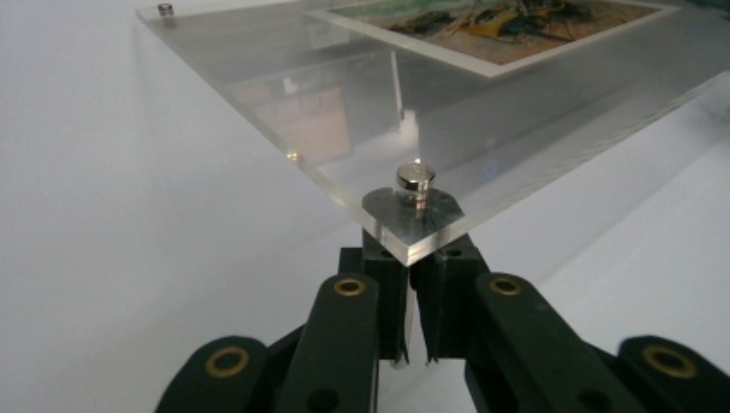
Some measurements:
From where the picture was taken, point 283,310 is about 131 mm away.
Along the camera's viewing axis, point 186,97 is 187 mm out.
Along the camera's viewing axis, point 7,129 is 157 mm out.
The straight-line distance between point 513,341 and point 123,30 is 253 mm.
